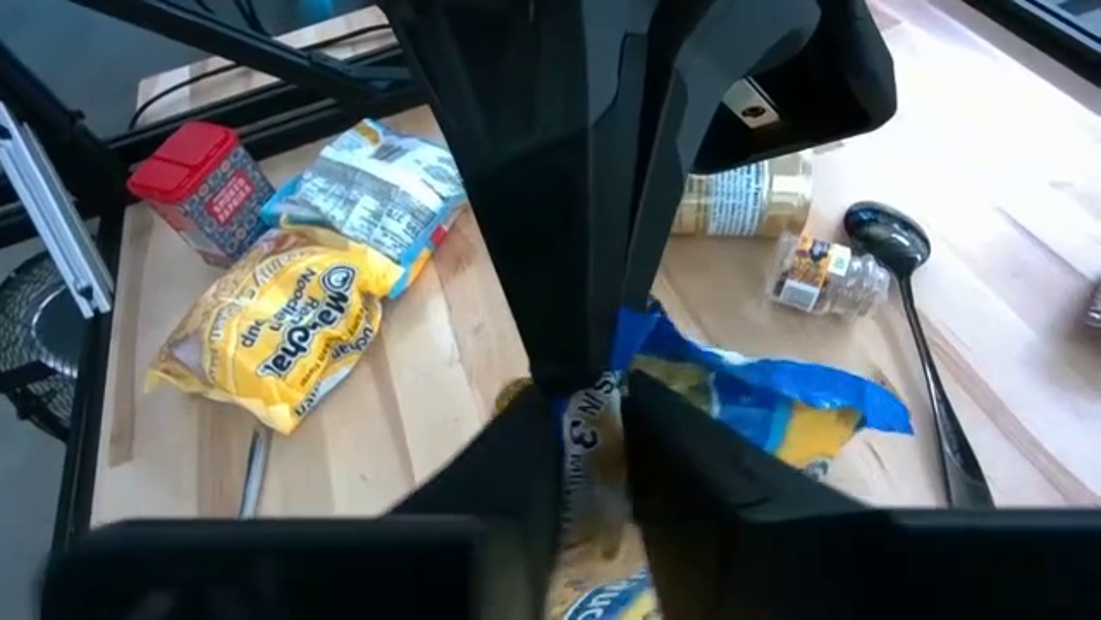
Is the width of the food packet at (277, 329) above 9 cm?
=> Yes
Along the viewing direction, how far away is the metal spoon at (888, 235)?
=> 34.3 cm
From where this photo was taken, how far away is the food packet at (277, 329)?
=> 32.3 cm
